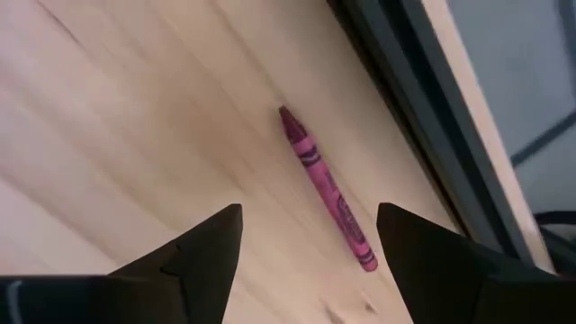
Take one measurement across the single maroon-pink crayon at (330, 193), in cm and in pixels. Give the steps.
Actual span: about 8.0 cm
Edges: (282, 107), (374, 270)
Span in pixels = sqrt((374 - 282)^2 + (270 - 107)^2) = 187 px
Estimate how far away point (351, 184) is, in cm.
13.7
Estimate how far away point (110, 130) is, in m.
0.108
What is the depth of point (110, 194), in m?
0.116
